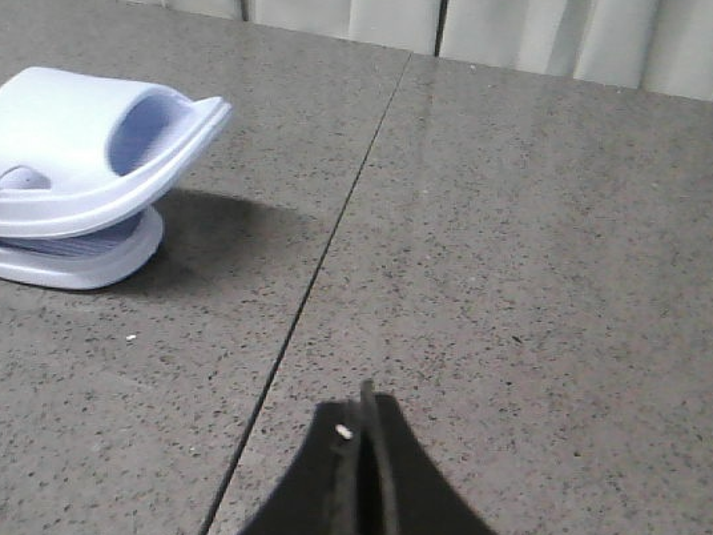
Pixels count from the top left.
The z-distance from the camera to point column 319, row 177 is 0.478 meters.
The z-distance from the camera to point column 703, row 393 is 0.354 meters.
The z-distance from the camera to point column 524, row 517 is 0.293 meters.
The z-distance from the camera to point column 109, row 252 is 0.365 meters.
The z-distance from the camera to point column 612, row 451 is 0.321 meters.
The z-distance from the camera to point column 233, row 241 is 0.416 meters.
